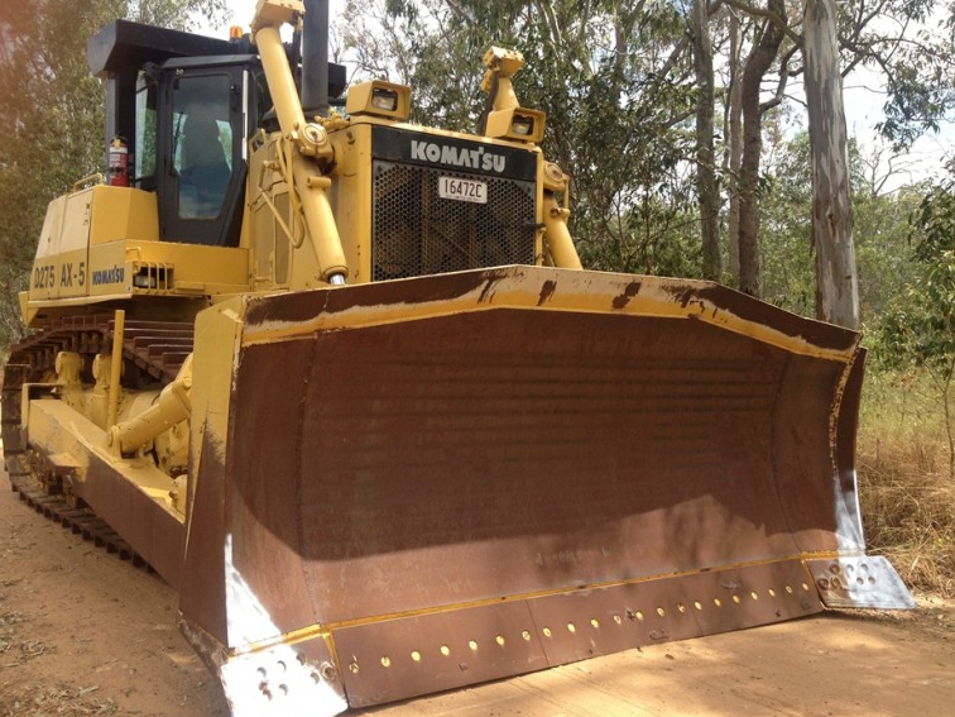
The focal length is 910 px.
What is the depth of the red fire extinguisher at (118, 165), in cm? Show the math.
Edges: (118, 136), (118, 186)
Actual size ≈ 32.3 cm
Size in the image = 186 - 136 = 50 px
Depth = focal length * actual size / size in the image = 910 * 32.3 / 50 = 587.9 cm
